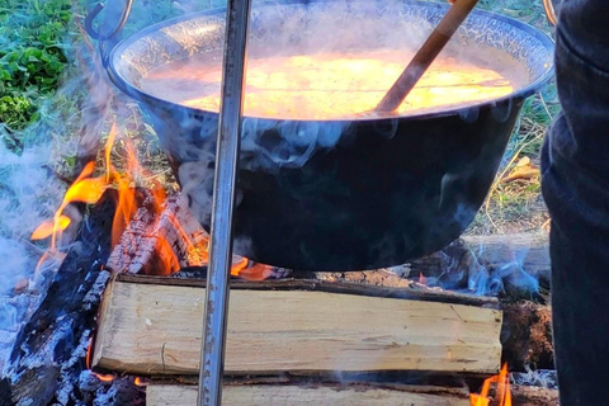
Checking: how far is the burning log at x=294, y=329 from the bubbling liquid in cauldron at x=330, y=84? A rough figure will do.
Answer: 223 mm.
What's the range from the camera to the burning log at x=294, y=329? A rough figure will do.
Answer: 972 mm.
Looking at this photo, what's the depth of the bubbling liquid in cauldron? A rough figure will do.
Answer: 985 mm.
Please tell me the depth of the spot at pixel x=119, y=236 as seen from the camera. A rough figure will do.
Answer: 1113 mm.
